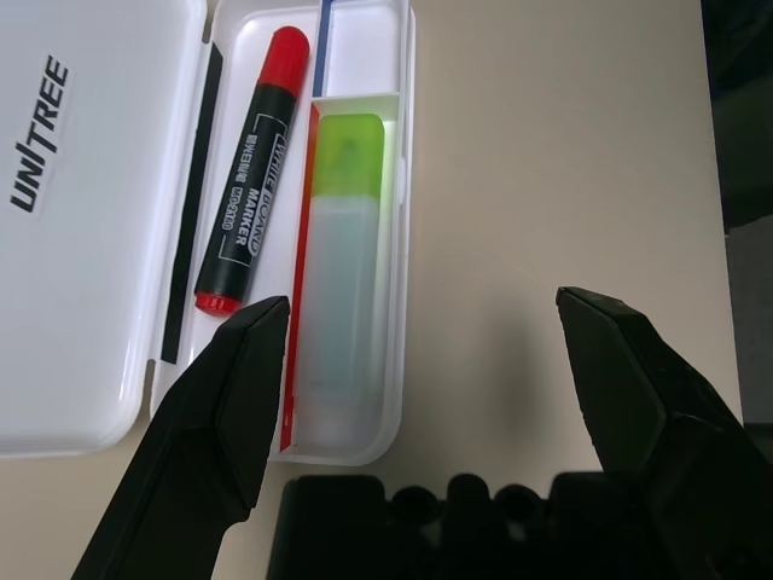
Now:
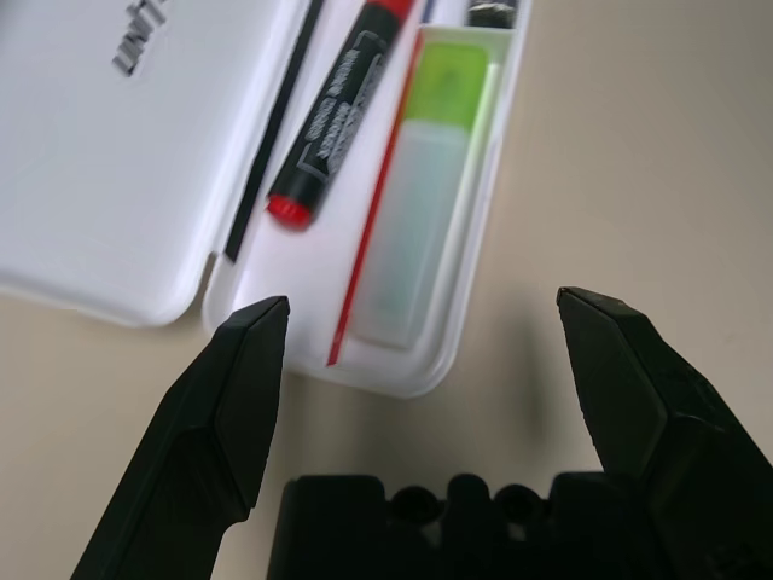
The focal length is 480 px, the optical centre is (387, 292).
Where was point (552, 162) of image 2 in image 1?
[459, 210]
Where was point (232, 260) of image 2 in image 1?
[172, 363]
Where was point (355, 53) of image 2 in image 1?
[254, 138]
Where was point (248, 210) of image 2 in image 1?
[179, 310]
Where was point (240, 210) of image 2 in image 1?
[170, 313]
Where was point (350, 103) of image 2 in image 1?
[259, 187]
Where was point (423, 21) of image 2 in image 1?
[316, 91]
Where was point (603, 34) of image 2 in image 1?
[486, 78]
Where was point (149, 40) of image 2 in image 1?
[43, 172]
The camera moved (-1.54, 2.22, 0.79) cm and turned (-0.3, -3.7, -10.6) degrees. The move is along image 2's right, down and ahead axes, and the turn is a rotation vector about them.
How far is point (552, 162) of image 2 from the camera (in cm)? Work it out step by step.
Same point in image 1: (459, 210)
Lens distortion: small
With the camera's turn undone = (459, 210) rotated by (0.3, 3.7, 10.6) degrees = (505, 224)
Parallax in y = 224 − 162 = 62 px
Pixels from centre = 224 − 292 = -68 px
Depth = (focal length × move down − pixels from centre × move ahead) ÷ parallax = (480 × 2.22 − (-68) × 0.79) ÷ 62 = (1065.6 − (-53.72)) ÷ 62 = 1119.32 ÷ 62 = 18.1 cm
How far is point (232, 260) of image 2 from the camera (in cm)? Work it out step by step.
Same point in image 1: (172, 363)
Lens distortion: small
With the camera's turn undone = (172, 363) rotated by (0.3, 3.7, 10.6) degrees = (199, 322)
Parallax in y = 322 − 260 = 62 px
Pixels from centre = 322 − 292 = 30 px
Depth = (focal length × move down − pixels from centre × move ahead) ÷ parallax = (480 × 2.22 − 30 × 0.79) ÷ 62 = (1065.6 − 23.7) ÷ 62 = 1041.9 ÷ 62 = 16.8 cm
